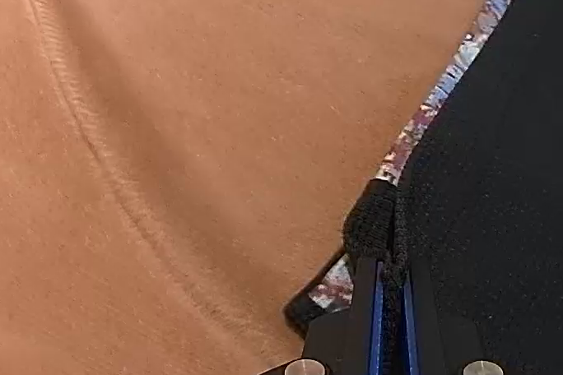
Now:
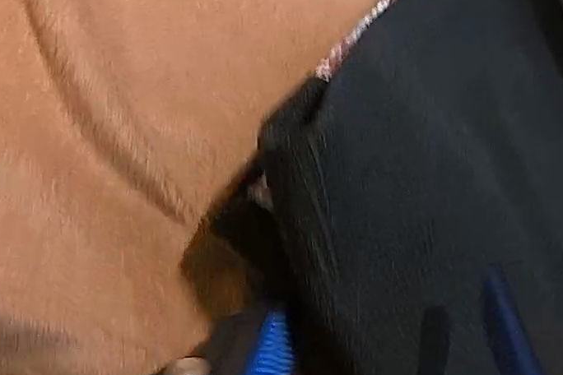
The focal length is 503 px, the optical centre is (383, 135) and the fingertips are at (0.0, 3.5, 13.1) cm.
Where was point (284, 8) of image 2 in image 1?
[359, 105]
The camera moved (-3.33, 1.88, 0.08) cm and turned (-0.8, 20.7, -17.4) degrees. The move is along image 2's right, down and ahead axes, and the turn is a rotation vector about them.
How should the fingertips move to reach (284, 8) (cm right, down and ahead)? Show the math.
Same point in image 1: (359, 105)
Lens distortion: small
With the camera's turn undone = (359, 105) rotated by (0.8, -20.7, 17.4) degrees = (181, 60)
Disparity in x = 181 - 284 = -103 px
Pixels from centre = 181 - 383 = -202 px
Depth = (focal length · move right - pixels from centre · move ahead) / disparity = (503 · (-3.33) - (-202) · 0.08) / (-103) = (-1674.99 - (-16.16)) / (-103) = -1658.83 / (-103) = 16.1 cm
Right of the camera ≈ -3.3 cm
Down from the camera ≈ -4.2 cm
Offset = (right, down, depth) - fingertips = (-3.3, -4.2, 16.1) - (0.0, 3.5, 13.1) = (-3.3, -7.7, 3.0) cm
Between the fingers? no
